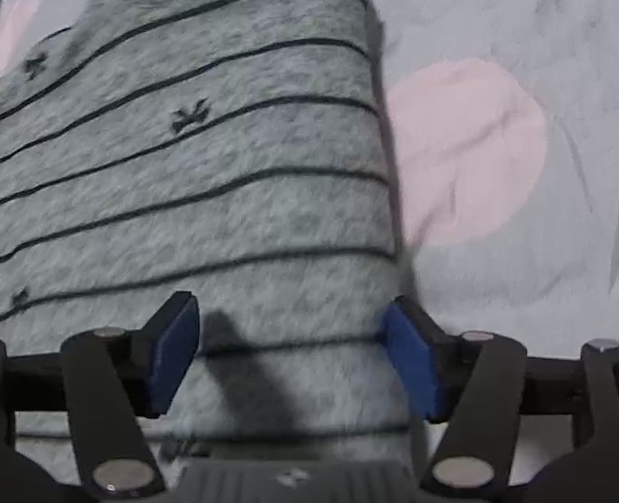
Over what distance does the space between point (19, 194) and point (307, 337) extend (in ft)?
0.515

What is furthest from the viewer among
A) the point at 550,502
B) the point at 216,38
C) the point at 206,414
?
the point at 216,38

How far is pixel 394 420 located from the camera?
155mm

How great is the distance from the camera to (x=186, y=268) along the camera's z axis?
185 mm

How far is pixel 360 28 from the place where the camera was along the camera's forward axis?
0.643ft

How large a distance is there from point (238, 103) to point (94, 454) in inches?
5.86

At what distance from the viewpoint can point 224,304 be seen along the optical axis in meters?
0.175

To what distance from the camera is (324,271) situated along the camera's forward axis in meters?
0.164

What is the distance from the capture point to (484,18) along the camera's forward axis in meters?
0.192

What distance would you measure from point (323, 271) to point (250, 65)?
0.080 m

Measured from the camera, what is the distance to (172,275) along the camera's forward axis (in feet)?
0.614

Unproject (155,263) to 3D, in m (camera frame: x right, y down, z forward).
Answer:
(-0.051, 0.005, 0.191)

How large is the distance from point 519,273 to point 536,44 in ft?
0.260

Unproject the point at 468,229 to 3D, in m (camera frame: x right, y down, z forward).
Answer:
(0.050, -0.006, 0.178)

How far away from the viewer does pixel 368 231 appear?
0.548 ft

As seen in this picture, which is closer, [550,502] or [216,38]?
[550,502]

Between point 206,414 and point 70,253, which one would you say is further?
point 70,253

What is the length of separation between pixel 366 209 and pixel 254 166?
0.127ft

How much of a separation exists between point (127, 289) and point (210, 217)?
4.0 cm

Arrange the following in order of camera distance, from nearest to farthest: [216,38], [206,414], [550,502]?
[550,502] < [206,414] < [216,38]

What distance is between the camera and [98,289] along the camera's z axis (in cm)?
20.1

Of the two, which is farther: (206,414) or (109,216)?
(109,216)

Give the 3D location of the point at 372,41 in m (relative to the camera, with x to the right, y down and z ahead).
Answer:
(0.025, -0.080, 0.213)
